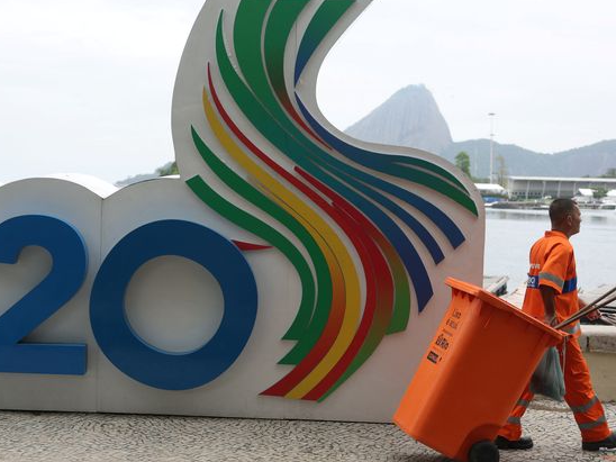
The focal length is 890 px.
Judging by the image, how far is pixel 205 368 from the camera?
6161 mm

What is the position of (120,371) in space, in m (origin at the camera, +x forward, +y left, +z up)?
(6.22, 1.31, -0.98)

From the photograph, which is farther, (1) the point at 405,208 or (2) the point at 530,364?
(1) the point at 405,208

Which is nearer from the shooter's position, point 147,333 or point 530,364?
point 530,364

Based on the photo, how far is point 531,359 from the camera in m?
5.14

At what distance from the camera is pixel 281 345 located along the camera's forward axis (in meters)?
6.22

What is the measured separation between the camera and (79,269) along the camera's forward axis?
6.13m

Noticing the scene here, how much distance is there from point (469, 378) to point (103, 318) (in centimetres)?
256

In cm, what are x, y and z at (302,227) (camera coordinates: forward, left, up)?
(619, 4, 2)

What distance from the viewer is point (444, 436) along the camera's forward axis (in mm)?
5106

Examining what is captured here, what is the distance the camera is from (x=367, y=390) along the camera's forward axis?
6246mm

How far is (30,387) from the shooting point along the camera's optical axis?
625cm

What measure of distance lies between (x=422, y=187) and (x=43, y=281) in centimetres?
271

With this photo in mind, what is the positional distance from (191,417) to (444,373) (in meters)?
2.02

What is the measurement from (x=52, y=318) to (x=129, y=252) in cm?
74

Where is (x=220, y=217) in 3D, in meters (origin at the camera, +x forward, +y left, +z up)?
(6.22, 0.61, 0.09)

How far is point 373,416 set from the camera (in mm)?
6262

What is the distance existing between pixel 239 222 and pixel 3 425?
2.09 meters

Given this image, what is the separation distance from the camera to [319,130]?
6.20m

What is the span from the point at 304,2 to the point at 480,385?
9.33 ft

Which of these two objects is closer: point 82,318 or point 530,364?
point 530,364
